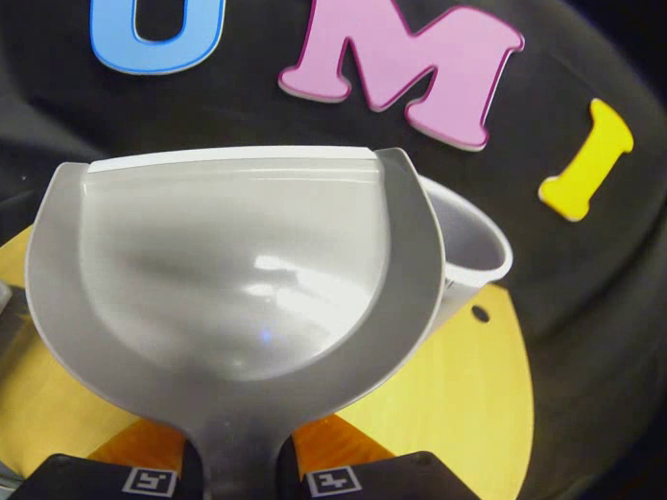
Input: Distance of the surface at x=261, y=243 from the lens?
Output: 15.7 cm
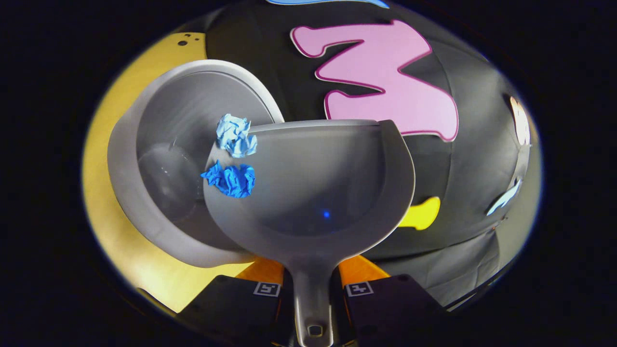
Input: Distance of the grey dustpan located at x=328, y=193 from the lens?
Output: 15.9 cm
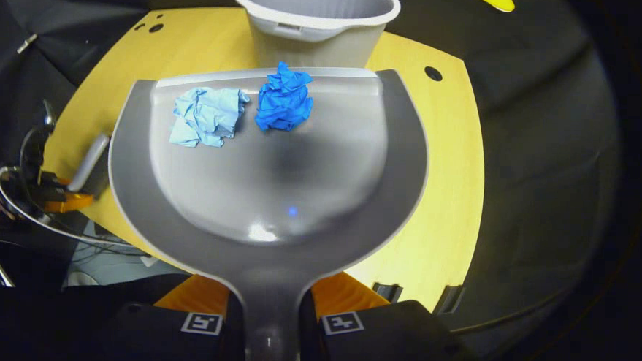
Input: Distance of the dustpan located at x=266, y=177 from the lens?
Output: 15.6 cm
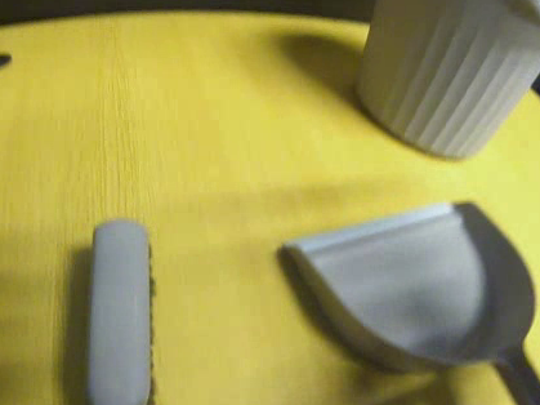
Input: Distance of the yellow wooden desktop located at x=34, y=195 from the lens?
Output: 29.5 cm
